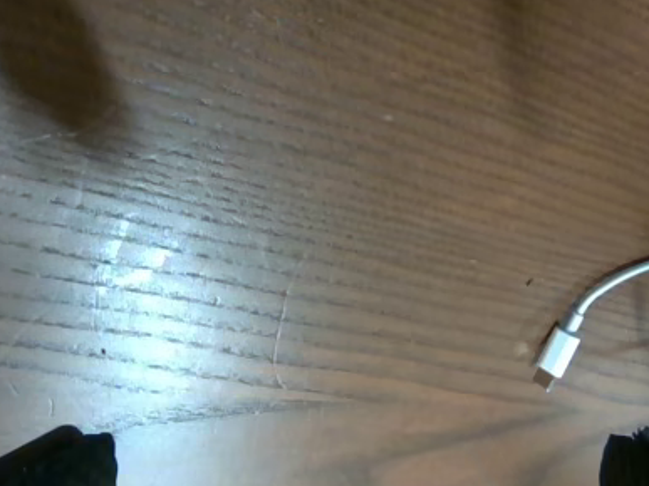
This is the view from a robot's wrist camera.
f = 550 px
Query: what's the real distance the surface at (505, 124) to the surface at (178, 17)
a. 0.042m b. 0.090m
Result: b. 0.090m
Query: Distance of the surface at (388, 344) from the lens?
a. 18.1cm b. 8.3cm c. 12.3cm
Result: a. 18.1cm
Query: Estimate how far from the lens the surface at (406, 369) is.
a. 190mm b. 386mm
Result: a. 190mm
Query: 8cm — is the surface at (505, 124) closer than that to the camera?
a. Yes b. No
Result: b. No
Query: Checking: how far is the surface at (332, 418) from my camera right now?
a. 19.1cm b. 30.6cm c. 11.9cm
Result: a. 19.1cm
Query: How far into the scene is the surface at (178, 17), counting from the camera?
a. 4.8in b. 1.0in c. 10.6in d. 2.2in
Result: a. 4.8in
